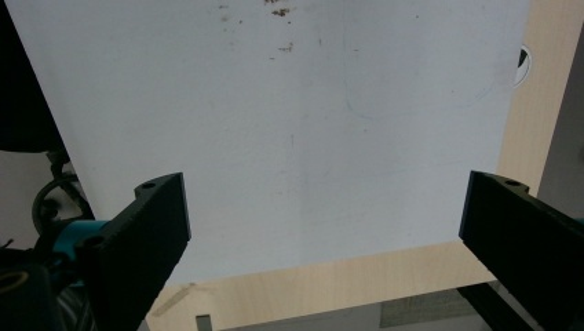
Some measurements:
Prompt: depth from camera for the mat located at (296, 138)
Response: 34.0 cm

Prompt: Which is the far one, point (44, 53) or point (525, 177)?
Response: point (525, 177)

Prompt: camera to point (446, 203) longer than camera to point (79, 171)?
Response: yes

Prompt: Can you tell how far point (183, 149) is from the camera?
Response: 32.7 cm

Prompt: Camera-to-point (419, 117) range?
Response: 35.0 cm

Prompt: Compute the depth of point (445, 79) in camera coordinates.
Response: 33.6 cm

